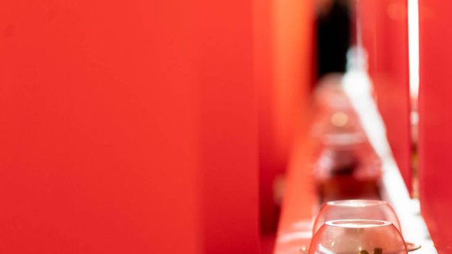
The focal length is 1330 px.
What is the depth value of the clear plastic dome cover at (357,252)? Around 1.43 m.
